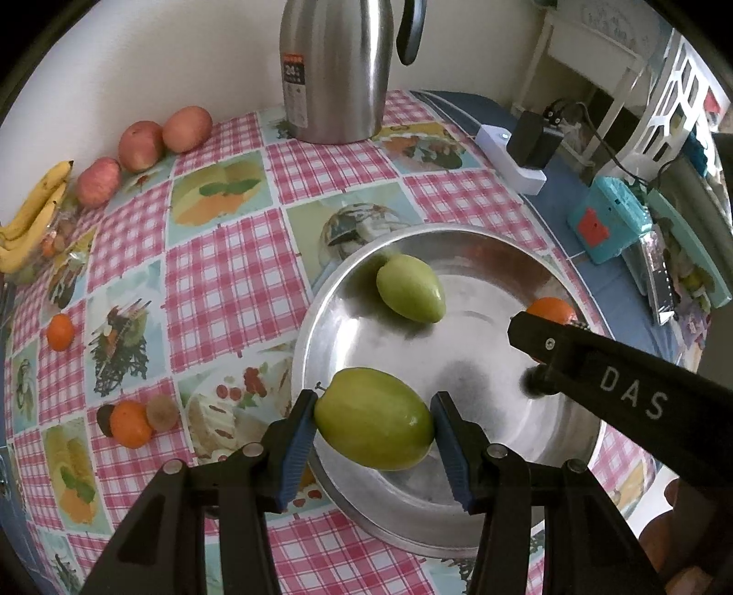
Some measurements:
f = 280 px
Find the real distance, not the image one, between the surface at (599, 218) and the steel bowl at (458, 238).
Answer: Approximately 18.5 centimetres
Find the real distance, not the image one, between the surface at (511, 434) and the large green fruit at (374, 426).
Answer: Approximately 13.6 centimetres
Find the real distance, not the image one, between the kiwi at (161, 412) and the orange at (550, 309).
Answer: Approximately 23.9 centimetres
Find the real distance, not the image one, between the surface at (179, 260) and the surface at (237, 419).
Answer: Approximately 14.9 centimetres
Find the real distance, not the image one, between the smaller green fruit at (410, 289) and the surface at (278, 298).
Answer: Approximately 9.6 centimetres
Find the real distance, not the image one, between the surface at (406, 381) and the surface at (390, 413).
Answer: Approximately 9.2 centimetres
